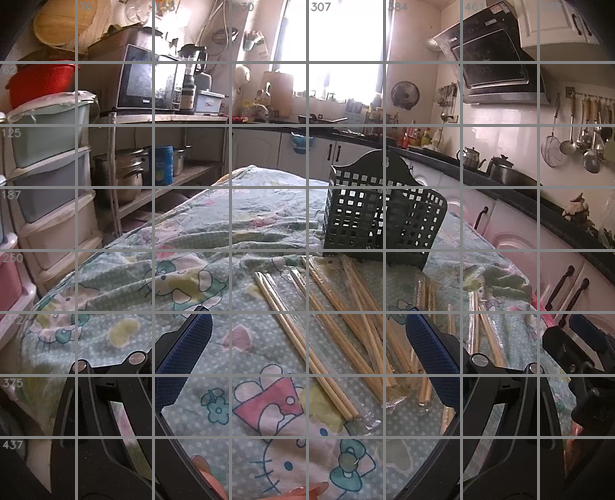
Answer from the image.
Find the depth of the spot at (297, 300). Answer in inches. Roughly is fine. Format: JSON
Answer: {"value_in": 10}
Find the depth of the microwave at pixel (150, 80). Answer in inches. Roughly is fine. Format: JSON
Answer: {"value_in": 25}
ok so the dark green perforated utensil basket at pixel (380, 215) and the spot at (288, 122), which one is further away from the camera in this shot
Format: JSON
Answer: {"value": "spot at (288, 122)"}
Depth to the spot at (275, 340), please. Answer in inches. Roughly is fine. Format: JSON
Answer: {"value_in": 8}
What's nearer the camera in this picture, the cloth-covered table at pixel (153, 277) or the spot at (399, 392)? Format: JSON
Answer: {"value": "spot at (399, 392)"}
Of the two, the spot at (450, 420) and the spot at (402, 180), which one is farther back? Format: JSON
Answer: {"value": "spot at (402, 180)"}
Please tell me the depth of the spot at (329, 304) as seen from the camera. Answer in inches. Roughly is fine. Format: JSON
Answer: {"value_in": 10}
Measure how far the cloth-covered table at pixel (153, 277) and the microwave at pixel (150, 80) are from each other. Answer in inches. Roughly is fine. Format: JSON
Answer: {"value_in": 37}
